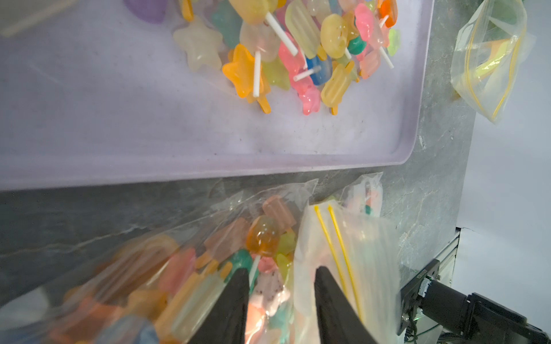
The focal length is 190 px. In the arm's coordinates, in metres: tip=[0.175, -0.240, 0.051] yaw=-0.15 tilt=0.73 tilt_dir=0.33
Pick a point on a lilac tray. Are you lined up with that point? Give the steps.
Lilac tray: pixel (110, 116)
Spot straight below the gripper: (254, 258)
Gap right in the picture ~ -0.056 m
Gap up in the picture ~ 0.072 m
Picture right, in the arm's axes = (cos(yaw), sin(yaw)) = (cos(-0.15), sin(-0.15)) = (0.989, -0.149)
Picture up, in the arm's axes = (-sin(yaw), cos(yaw)) = (0.149, 0.989)
Move = gap right * picture right + gap up * picture up = -0.056 * (0.989, -0.149) + 0.072 * (0.149, 0.989) = (-0.045, 0.080) m
Goal = tip + move = (0.175, -0.240) + (-0.045, 0.080) = (0.130, -0.160) m
Length of the move = sqrt((-0.045)**2 + 0.080**2) = 0.092 m
Lined up (within 0.02 m)? 0.092 >= 0.02, so no
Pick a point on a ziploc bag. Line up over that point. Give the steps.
Ziploc bag: pixel (494, 43)
Spot straight below the gripper: (254, 258)
Gap right in the picture ~ 0.386 m
Gap up in the picture ~ 0.190 m
Picture right, in the arm's axes = (cos(yaw), sin(yaw)) = (cos(-0.15), sin(-0.15)) = (0.989, -0.149)
Picture up, in the arm's axes = (-sin(yaw), cos(yaw)) = (0.149, 0.989)
Move = gap right * picture right + gap up * picture up = 0.386 * (0.989, -0.149) + 0.190 * (0.149, 0.989) = (0.410, 0.130) m
Goal = tip + move = (0.175, -0.240) + (0.410, 0.130) = (0.585, -0.110) m
Length of the move = sqrt(0.410**2 + 0.130**2) = 0.430 m
Lined up before the move (within 0.02 m)? 0.430 >= 0.02, so no
